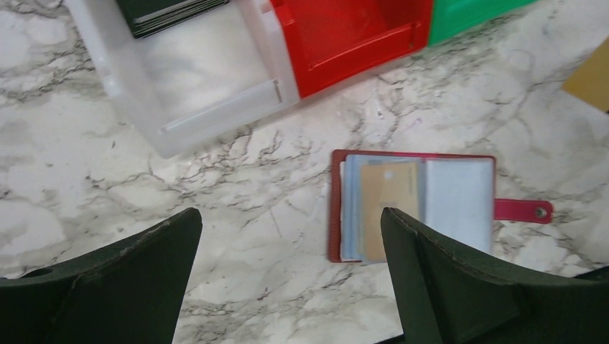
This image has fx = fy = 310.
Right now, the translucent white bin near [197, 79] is 0.187 m from the gripper tips.
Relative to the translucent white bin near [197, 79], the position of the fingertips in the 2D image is lower.
